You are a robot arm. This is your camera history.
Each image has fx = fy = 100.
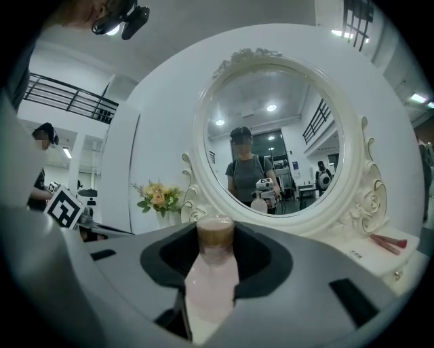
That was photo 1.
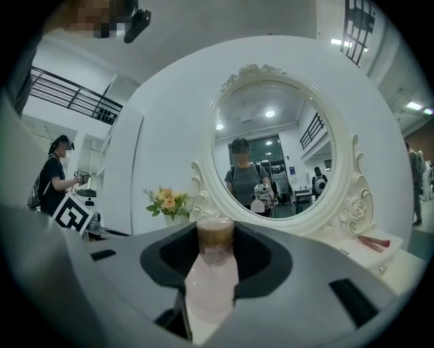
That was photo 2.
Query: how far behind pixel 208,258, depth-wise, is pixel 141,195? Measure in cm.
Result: about 55.6 centimetres
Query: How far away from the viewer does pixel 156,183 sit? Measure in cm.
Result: about 57.1 centimetres
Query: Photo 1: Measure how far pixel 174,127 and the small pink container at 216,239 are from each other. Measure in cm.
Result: about 53.8 centimetres
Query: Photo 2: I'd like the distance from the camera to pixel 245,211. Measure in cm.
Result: about 30.0 centimetres
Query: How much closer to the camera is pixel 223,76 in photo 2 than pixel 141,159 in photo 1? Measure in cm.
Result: 18.8 centimetres
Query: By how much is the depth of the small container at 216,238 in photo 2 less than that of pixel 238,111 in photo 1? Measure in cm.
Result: 24.3 centimetres
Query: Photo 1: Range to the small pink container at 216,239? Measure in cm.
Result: about 9.0 centimetres
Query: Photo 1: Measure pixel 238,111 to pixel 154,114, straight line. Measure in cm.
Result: about 68.9 centimetres
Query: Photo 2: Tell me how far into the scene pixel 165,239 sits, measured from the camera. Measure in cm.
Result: about 6.4 centimetres
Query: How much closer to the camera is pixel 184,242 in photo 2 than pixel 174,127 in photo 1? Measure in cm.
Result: 40.6 centimetres
